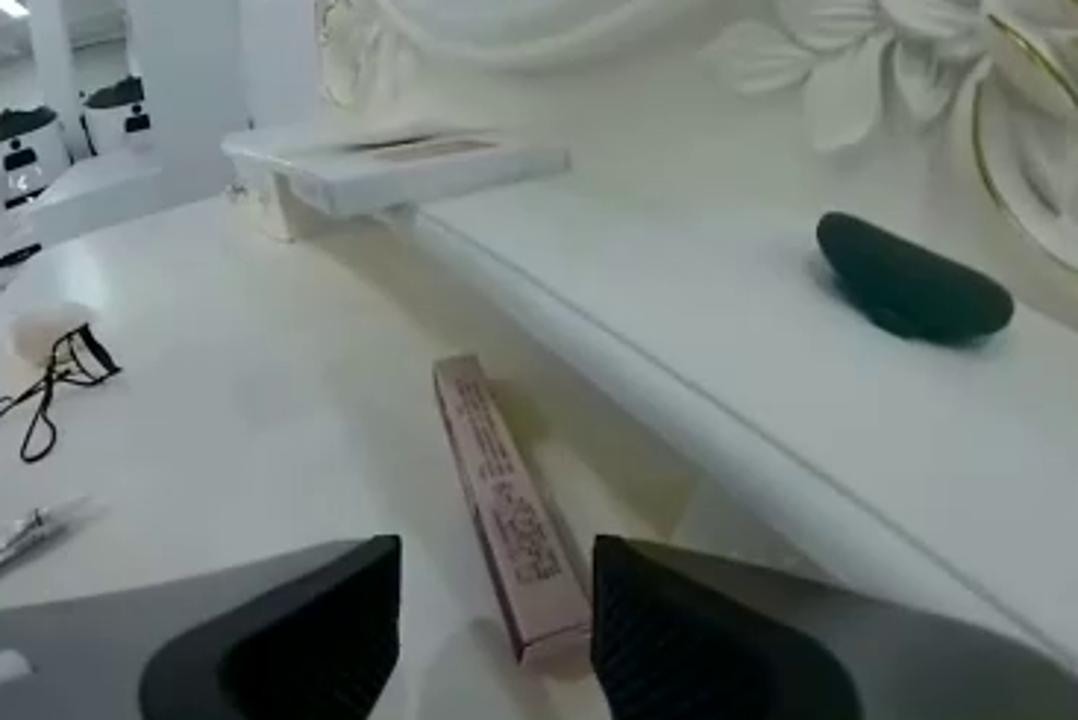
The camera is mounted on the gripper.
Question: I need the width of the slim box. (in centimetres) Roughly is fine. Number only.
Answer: 2

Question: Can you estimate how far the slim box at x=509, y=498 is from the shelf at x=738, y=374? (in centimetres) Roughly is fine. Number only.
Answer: 9

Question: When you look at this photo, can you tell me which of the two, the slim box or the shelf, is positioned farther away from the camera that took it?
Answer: slim box

